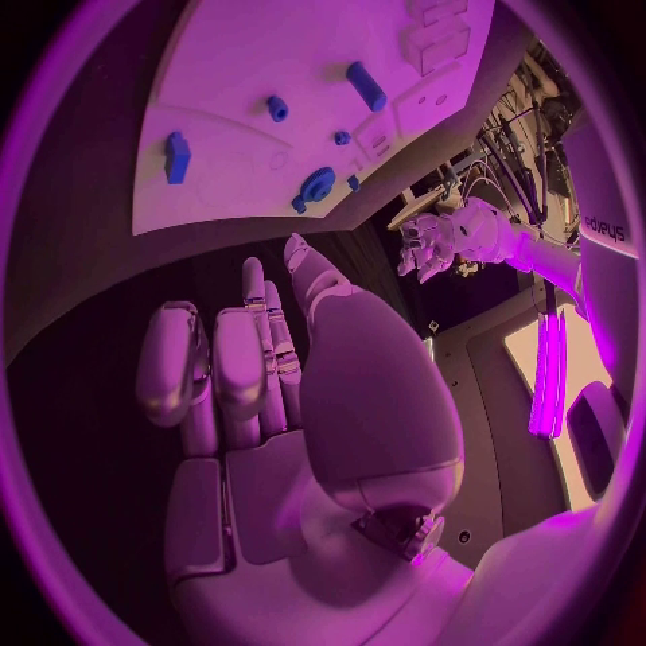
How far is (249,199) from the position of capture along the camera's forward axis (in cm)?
20.2

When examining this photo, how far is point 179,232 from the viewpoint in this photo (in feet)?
0.54

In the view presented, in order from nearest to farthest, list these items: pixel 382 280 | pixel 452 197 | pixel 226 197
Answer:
1. pixel 226 197
2. pixel 452 197
3. pixel 382 280

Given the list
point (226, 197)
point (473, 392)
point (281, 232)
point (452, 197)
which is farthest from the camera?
point (473, 392)

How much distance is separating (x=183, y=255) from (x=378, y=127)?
305 millimetres

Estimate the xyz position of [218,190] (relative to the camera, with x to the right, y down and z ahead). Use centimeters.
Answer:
(-10.5, -11.2, 15.4)

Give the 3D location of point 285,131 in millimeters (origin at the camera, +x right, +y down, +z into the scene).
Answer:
(-31, -146, 133)

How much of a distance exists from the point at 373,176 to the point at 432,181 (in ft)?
5.22

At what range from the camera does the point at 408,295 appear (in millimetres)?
2843

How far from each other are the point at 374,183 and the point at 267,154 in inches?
13.84

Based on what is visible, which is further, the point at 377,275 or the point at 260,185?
the point at 377,275

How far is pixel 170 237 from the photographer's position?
0.16m

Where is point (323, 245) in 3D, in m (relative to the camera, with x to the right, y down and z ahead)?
(0.035, -0.432, 1.214)

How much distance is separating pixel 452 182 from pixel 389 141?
130.1 centimetres

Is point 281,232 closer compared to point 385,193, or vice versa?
point 281,232

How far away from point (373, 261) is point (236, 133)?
85.37 inches

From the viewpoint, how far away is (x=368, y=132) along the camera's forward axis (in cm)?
18.5

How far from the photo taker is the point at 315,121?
0.14 meters

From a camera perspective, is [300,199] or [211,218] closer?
[211,218]

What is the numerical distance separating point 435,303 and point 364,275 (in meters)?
1.99

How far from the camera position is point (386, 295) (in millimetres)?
2095

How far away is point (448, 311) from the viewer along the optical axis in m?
2.74

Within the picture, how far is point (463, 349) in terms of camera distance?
6.923 ft
